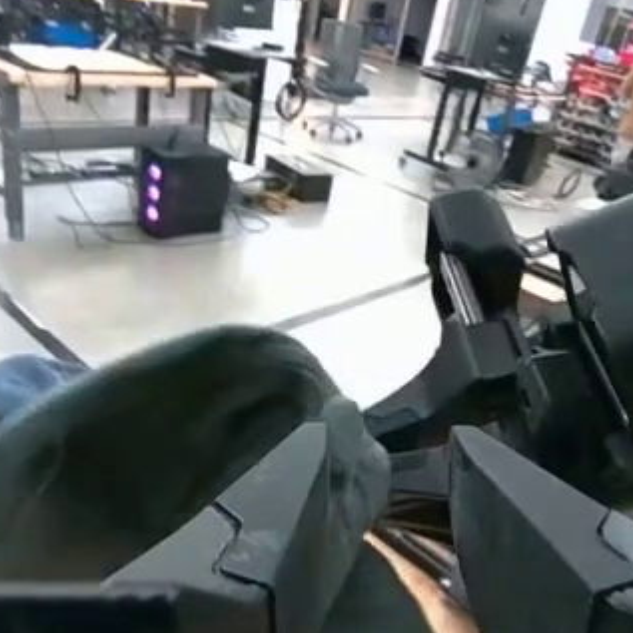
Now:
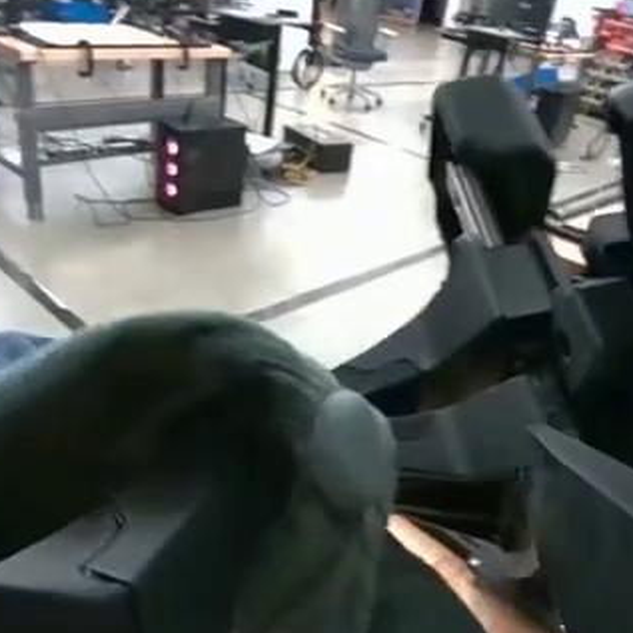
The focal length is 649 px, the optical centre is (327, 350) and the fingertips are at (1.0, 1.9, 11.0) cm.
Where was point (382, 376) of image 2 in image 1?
[392, 421]
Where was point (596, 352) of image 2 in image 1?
[546, 405]
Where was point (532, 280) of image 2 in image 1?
[503, 350]
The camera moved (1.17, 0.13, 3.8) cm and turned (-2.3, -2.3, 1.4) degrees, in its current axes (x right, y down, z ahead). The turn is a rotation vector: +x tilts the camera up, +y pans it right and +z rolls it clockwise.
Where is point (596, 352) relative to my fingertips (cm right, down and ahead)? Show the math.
Same point in image 1: (546, 405)
Lens distortion: too large to triangulate
Depth by eye ~ 13.8 cm
Right of the camera = (x - centre x) * depth / focal length = (596 - 327) * 13.8 / 649 = 5.7 cm
Down from the camera = (y - centre y) * depth / focal length = (352 - 350) * 13.8 / 649 = 0.0 cm
From the fingertips = (right, down, depth) - fingertips = (5.7, 0.0, 13.8) - (1.0, 1.9, 11.0) = (4.7, -1.9, 2.8) cm
Between the fingers? no
